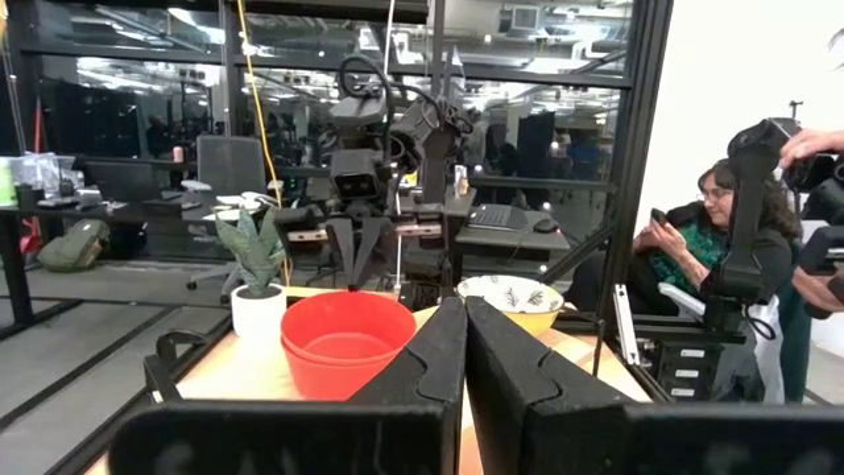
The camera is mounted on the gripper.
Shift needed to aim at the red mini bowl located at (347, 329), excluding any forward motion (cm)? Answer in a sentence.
Go 9.3 centimetres left and 18.2 centimetres down.
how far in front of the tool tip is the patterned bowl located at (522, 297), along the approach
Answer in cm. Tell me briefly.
Something like 38.1 centimetres.
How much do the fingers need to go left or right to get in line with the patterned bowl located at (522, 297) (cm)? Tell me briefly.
About 11.0 centimetres right, I think.
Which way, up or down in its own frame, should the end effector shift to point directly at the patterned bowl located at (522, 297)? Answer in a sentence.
It's down.
